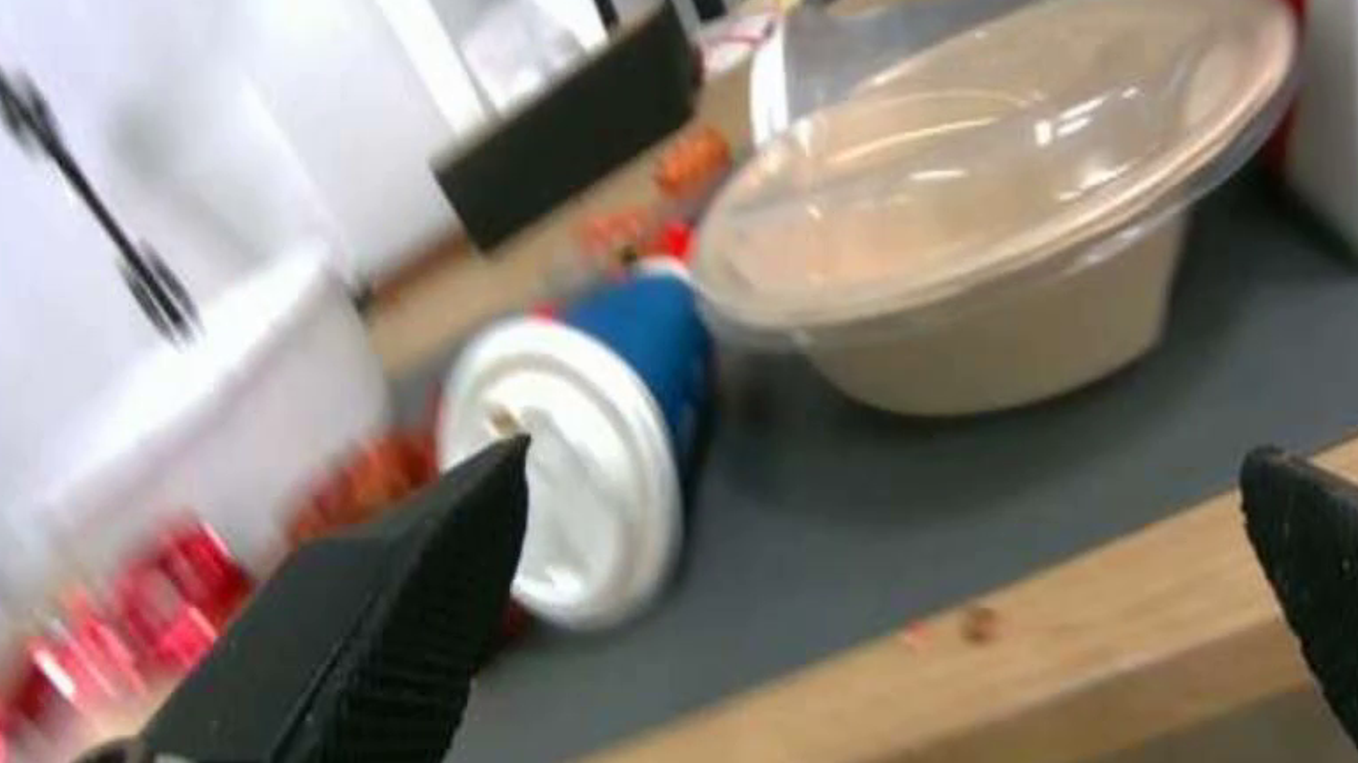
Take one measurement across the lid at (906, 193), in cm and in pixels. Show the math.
Real span ~ 19.2 cm
Opposite edges: (699, 288), (1291, 19)
Span in the image = sqrt((1291 - 699)**2 + (288 - 19)**2) = 650 px
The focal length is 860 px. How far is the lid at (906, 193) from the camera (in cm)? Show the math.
Depth = focal length * real span / span in the image = 860 * 19.2 / 650 = 25.4 cm
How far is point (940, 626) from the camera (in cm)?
25.0
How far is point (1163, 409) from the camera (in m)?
0.258
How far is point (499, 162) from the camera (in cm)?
76.2
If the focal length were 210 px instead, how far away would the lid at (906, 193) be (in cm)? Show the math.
Depth = focal length * real span / span in the image = 210 * 19.2 / 650 = 6.2 cm
